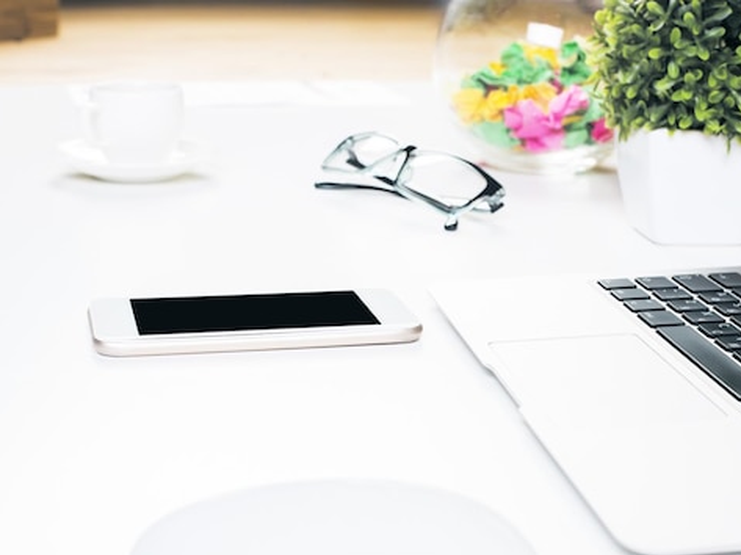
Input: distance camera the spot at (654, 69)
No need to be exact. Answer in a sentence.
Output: The estimated depth of the spot at (654, 69) from the camera is 37 inches.
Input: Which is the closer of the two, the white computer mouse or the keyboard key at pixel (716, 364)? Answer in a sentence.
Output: Comparing the white computer mouse and the keyboard key at pixel (716, 364), the smaller distance from the camera belongs to the white computer mouse.
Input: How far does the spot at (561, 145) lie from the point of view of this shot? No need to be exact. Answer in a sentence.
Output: In this image, the depth of the spot at (561, 145) is roughly 43 inches.
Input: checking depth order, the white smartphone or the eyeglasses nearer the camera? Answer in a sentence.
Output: Looking at the white smartphone and the eyeglasses, what sits nearer the lens is the white smartphone.
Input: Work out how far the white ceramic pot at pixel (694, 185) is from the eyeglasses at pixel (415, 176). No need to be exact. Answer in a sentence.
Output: In the real scene, the white ceramic pot at pixel (694, 185) and the eyeglasses at pixel (415, 176) are separated by 8 inches, point to point.
